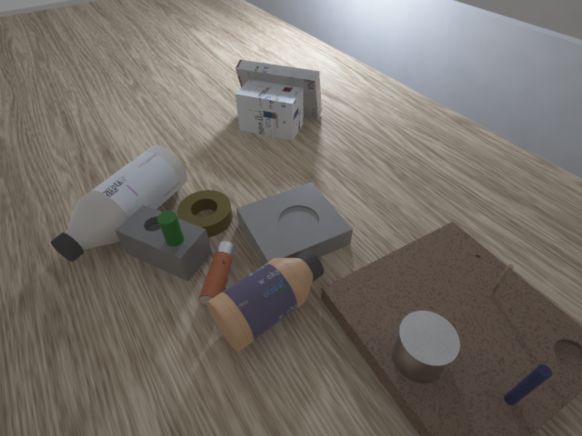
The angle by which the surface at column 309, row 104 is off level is 71°.
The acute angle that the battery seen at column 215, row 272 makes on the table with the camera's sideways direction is 82°.
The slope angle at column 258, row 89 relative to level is 0°.
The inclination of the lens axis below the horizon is 46°.
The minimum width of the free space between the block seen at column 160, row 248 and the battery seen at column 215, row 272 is 0.8 centimetres.
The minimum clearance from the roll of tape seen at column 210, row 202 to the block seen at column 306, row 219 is 0.9 centimetres.
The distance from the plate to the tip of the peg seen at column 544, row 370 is 5.7 centimetres.
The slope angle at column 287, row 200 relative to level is 0°.
